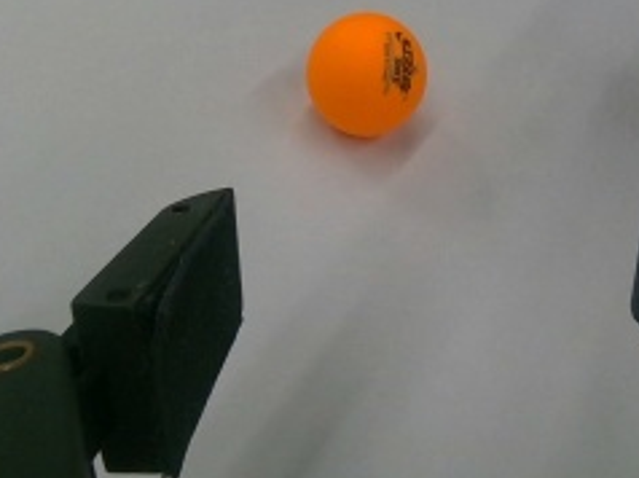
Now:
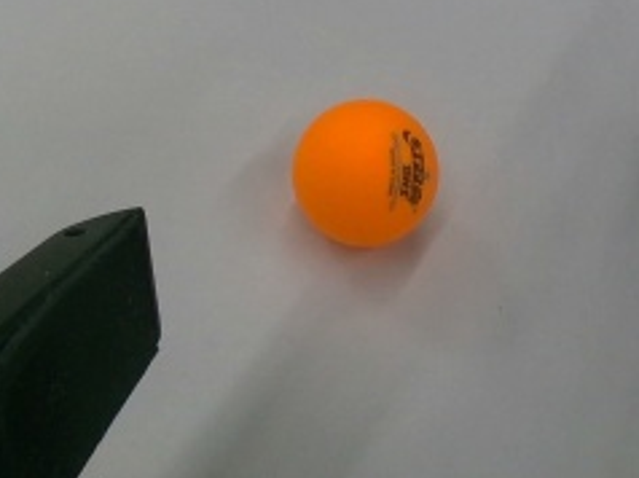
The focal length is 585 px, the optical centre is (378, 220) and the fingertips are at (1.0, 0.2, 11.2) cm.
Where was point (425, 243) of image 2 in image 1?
[418, 140]
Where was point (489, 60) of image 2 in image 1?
[480, 8]
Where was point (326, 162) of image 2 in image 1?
[332, 63]
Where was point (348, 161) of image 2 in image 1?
[350, 59]
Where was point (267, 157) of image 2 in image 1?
[285, 72]
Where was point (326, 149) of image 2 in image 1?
[332, 52]
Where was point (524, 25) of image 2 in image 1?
out of view
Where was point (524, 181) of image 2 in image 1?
[506, 99]
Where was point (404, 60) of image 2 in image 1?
[404, 6]
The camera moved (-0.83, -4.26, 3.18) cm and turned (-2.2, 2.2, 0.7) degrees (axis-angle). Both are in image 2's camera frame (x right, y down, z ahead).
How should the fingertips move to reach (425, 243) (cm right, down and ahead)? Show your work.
In image 1: (418, 140)
Lens distortion: small
Corrected for the turn = (418, 140) rotated by (2.2, -2.2, -0.7) degrees = (395, 117)
Shift in y = 117 - 243 = -126 px
Pixels from centre = 117 - 220 = -103 px
Depth = (focal length · move down - pixels from centre · move ahead) / shift = (585 · (-4.26) - (-103) · 3.18) / (-126) = (-2492.1 - (-327.54)) / (-126) = -2164.56 / (-126) = 17.2 cm
Right of the camera = (x - centre x) · depth / focal length = (425 - 378) · 17.2 / 585 = 1.4 cm
Down from the camera = (y - centre y) · depth / focal length = (243 - 220) · 17.2 / 585 = 0.7 cm
From the fingertips = (right, down, depth) - fingertips = (1.4, 0.7, 17.2) - (1.0, 0.2, 11.2) = (0.4, 0.5, 6.0) cm
Between the fingers? no
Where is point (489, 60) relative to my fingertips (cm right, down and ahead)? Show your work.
In image 1: (480, 8)
Lens distortion: small
Corrected for the turn = (480, 8) rotated by (2.2, -2.2, -0.7) degrees = (456, -18)
Shift in y = -18 - 60 = -78 px
Pixels from centre = -18 - 220 = -238 px
Depth = (focal length · move down - pixels from centre · move ahead) / shift = (585 · (-4.26) - (-238) · 3.18) / (-78) = (-2492.1 - (-756.84)) / (-78) = -1735.26 / (-78) = 22.2 cm
Right of the camera = (x - centre x) · depth / focal length = (489 - 378) · 22.2 / 585 = 4.2 cm
Down from the camera = (y - centre y) · depth / focal length = (60 - 220) · 22.2 / 585 = -6.1 cm
From the fingertips = (right, down, depth) - fingertips = (4.2, -6.1, 22.2) - (1.0, 0.2, 11.2) = (3.2, -6.3, 11.0) cm
Between the fingers? no
